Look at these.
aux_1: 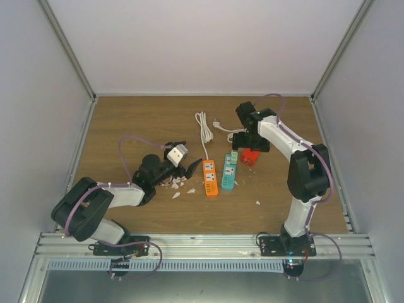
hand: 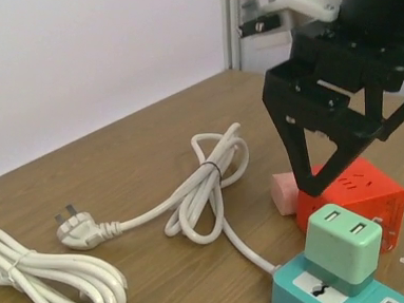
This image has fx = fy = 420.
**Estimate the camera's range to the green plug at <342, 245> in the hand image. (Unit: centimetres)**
Roughly 24.6 cm.

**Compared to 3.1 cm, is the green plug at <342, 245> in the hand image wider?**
Yes

